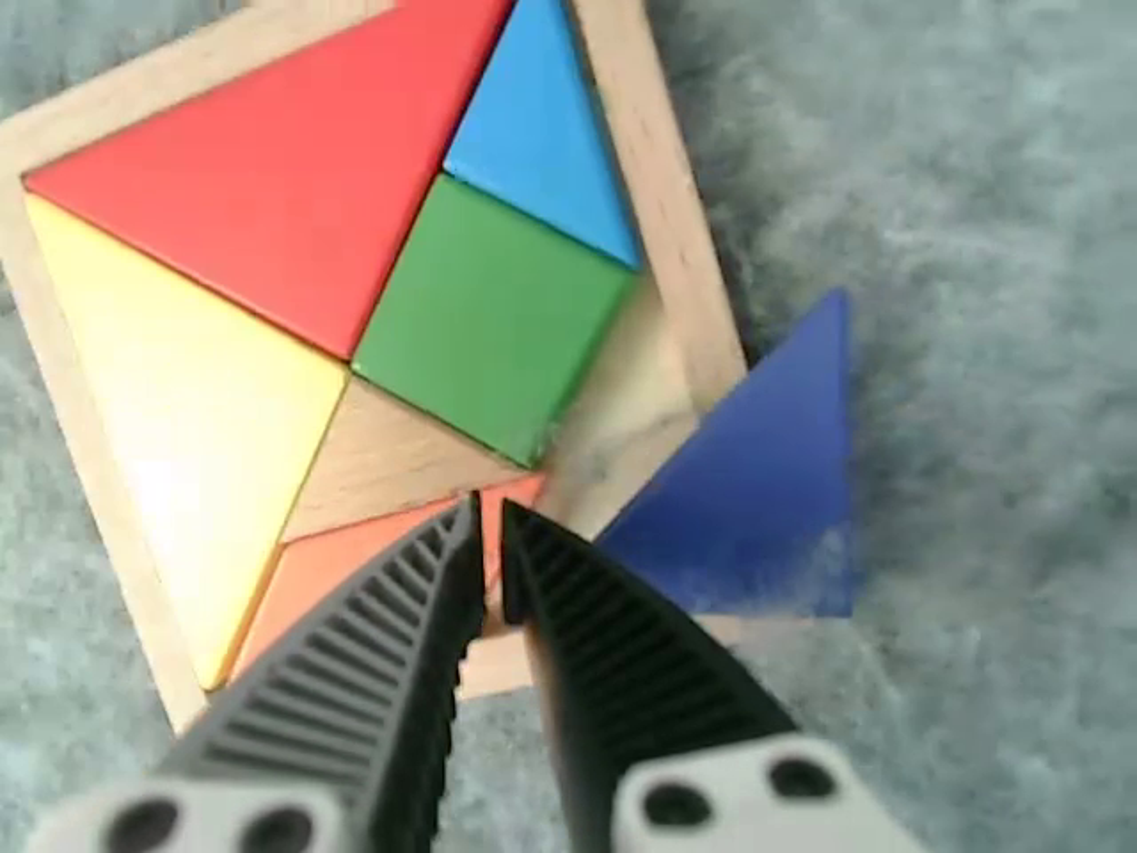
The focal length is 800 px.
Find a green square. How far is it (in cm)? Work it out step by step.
Location: (494, 311)
Endpoints: (436, 414), (539, 223)
Apparent size = sqrt((539 - 436)**2 + (414 - 223)**2) = 217 px
True size ~ 3.4 cm
Depth = focal length * true size / apparent size = 800 * 3.4 / 217 = 12.5 cm
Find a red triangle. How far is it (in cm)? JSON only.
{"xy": [278, 185], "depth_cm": 13.0}
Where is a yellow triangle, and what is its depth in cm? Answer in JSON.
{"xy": [215, 404], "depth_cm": 13.8}
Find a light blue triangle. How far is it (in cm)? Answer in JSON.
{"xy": [530, 146], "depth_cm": 12.2}
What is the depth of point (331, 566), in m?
0.138
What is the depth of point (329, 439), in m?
0.135
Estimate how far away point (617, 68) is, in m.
0.119
